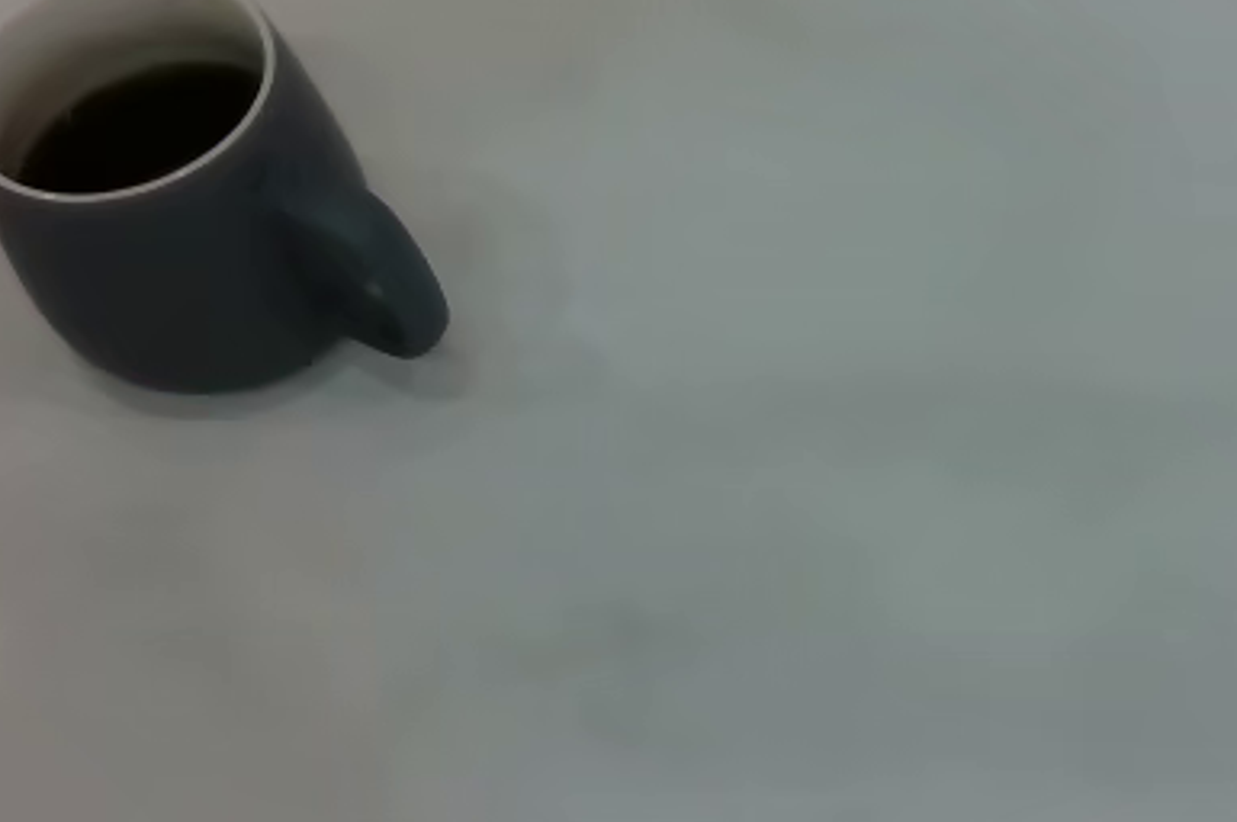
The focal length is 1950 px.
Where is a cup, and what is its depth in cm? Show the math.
Pixel: (178, 232)
Edges: (36, 300), (331, 112)
Apparent size = √((331 - 36)² + (300 - 112)²) = 350 px
True size ≈ 9.6 cm
Depth = focal length · true size / apparent size = 1950 · 9.6 / 350 = 53.5 cm
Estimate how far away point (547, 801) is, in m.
0.50
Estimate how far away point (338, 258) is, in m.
0.53
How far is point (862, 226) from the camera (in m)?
0.60
